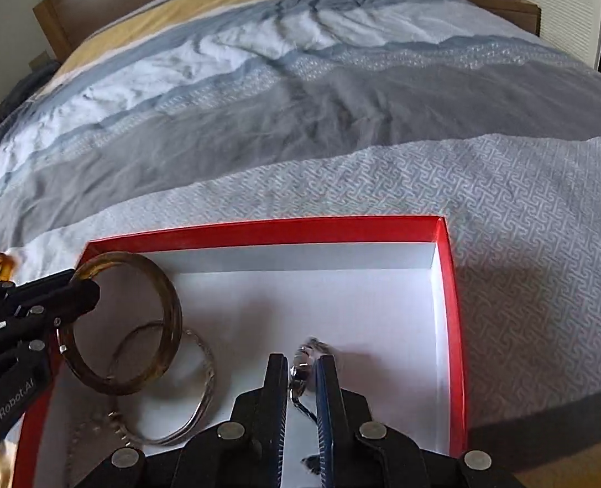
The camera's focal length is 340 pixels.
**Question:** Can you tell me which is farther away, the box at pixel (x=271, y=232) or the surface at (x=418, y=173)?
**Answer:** The surface at (x=418, y=173).

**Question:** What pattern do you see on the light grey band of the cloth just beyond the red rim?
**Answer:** A maze-like geometric pattern

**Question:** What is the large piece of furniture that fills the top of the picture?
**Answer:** A bed

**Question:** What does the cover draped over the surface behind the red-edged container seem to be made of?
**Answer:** It seems to be made of soft woven fabric.

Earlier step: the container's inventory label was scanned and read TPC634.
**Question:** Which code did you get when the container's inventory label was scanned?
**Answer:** The scanned label read TPC634.

